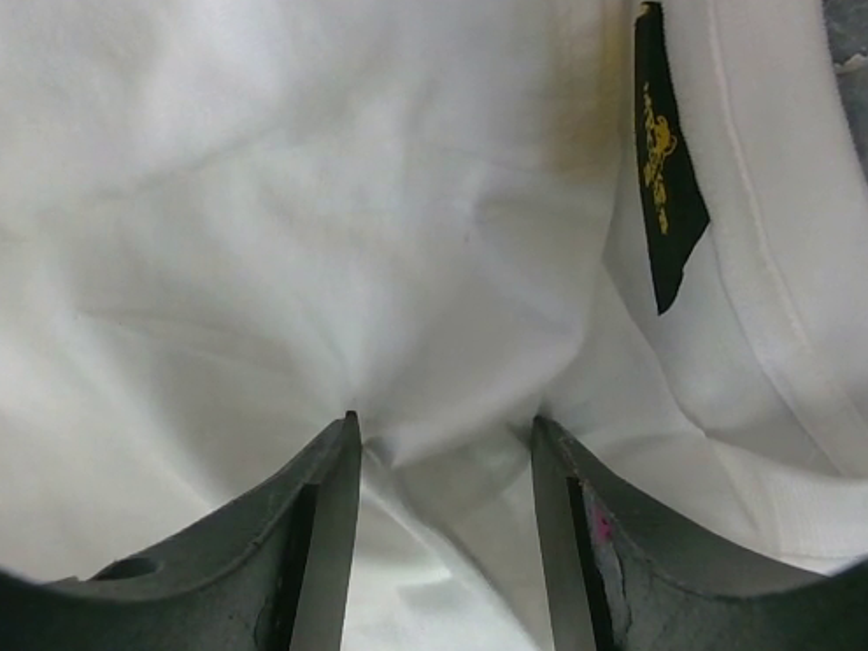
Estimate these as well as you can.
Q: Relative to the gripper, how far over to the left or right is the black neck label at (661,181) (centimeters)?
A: Maybe 3.6 centimeters right.
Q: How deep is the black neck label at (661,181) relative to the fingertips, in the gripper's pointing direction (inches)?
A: About 0.5 inches.
